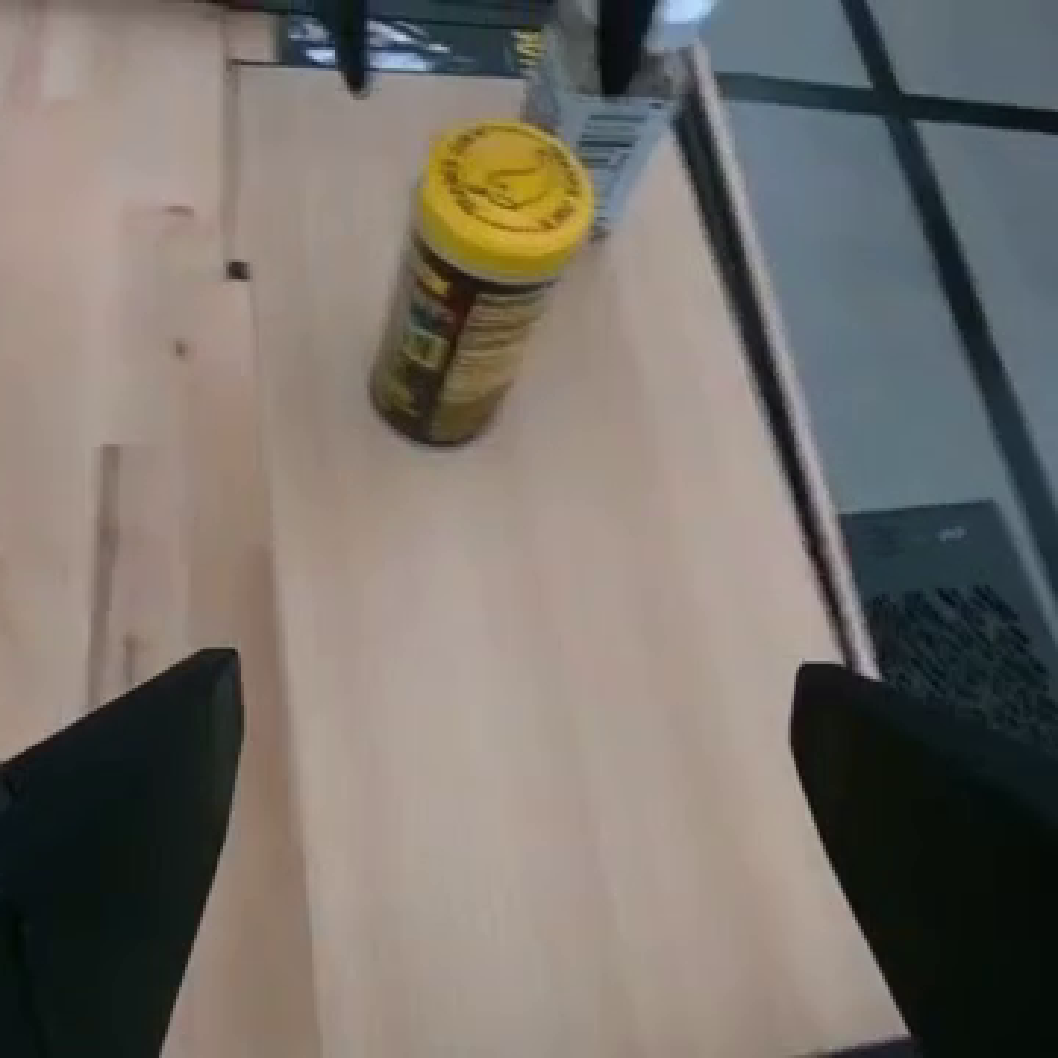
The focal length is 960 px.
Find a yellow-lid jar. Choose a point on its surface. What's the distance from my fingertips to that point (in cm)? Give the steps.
Where the fingertips would meet: pixel (526, 699), depth ~ 10.9 cm
Yellow-lid jar: pixel (504, 192), depth ~ 25.4 cm
Ahead = object depth - fingertip depth = 25.4 - 10.9 = 14.5 cm
Right of the fingertips ~ 0.8 cm
Down from the fingertips ~ -11.0 cm
Distance = sqrt(ahead**2 + right**2 + down**2) = sqrt(14.5**2 + 0.8**2 + (-11.0)**2) = 18.2 cm
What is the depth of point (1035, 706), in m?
1.374
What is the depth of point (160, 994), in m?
0.084
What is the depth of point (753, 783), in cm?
31.6
